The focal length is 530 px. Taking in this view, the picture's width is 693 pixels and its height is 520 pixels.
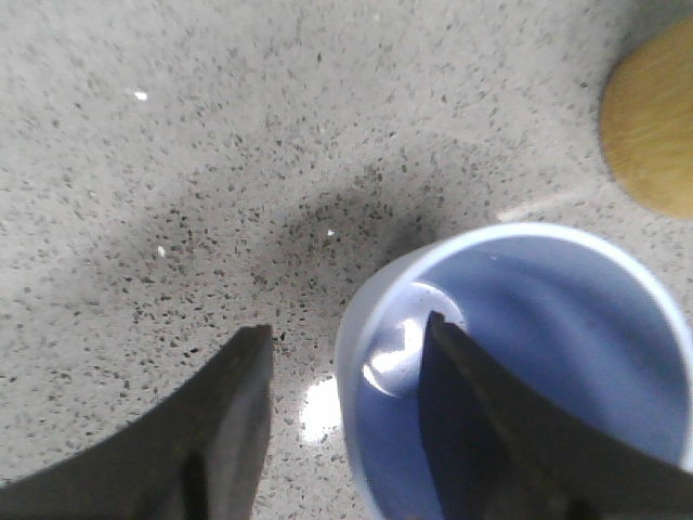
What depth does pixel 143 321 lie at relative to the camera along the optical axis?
19.9cm

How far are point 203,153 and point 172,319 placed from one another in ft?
0.209

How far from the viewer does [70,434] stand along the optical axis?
0.194 meters

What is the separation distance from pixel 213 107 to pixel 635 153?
163mm

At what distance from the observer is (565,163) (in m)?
0.223

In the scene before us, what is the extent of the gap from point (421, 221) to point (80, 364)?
0.139 meters

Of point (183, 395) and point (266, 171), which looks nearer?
point (183, 395)

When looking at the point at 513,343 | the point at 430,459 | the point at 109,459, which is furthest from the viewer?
the point at 513,343

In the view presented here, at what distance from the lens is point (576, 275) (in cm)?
12.8

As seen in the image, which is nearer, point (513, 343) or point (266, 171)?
point (513, 343)

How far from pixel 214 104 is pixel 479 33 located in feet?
0.365

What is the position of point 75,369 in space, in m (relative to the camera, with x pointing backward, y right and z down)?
(-0.195, -0.099, 0.049)

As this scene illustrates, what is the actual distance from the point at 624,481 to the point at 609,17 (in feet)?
0.718

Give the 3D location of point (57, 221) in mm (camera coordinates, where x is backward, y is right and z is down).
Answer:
(-196, -106, -5)

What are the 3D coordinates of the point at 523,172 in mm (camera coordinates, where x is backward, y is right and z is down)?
(-220, 73, -26)

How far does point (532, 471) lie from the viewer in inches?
2.64

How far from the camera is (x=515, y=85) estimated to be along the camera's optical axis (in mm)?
221

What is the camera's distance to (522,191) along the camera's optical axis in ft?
0.722

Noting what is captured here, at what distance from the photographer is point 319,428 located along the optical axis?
205mm

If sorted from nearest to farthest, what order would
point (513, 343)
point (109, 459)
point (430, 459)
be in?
point (109, 459) < point (430, 459) < point (513, 343)

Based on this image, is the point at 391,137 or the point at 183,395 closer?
the point at 183,395

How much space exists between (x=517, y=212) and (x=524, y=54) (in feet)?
0.216

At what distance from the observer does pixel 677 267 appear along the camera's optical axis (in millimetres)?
227
